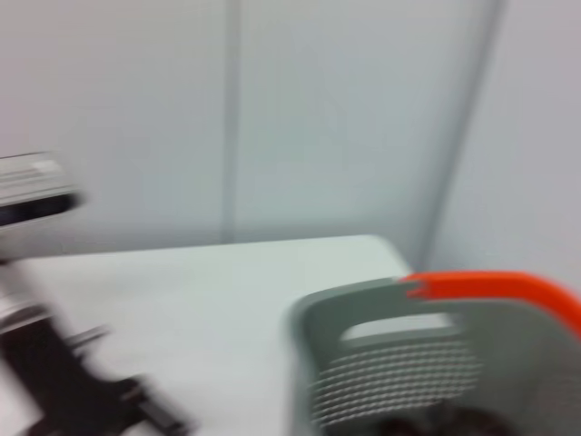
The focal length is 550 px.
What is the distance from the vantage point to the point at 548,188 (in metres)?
0.649

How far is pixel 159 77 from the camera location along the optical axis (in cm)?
64.7

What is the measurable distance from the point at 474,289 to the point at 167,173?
0.427 m

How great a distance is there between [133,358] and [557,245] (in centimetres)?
49.2

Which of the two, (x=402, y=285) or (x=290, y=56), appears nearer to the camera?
(x=402, y=285)

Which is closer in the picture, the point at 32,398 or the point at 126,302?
the point at 32,398

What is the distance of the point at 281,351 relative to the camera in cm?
61.1

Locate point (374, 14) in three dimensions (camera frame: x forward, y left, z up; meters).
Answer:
(0.672, -0.095, 0.252)

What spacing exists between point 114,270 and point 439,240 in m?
0.497

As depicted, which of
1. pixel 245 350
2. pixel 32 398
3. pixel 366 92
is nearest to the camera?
pixel 32 398

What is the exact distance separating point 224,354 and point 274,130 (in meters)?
0.299

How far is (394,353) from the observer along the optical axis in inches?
18.79

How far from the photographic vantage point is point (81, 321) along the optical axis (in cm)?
61.6

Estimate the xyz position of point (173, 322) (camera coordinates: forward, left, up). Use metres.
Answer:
(0.629, 0.139, -0.115)

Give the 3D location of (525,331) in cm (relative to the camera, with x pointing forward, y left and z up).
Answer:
(49.0, -20.2, -9.6)

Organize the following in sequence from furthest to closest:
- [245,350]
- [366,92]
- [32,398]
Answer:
[366,92], [245,350], [32,398]

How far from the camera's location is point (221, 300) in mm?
671

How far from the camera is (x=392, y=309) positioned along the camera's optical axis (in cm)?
44.8

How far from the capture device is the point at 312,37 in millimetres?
668

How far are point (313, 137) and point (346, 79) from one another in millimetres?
88

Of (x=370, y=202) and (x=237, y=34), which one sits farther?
(x=370, y=202)

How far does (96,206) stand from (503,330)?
516mm

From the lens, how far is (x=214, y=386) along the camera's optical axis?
1.843 feet
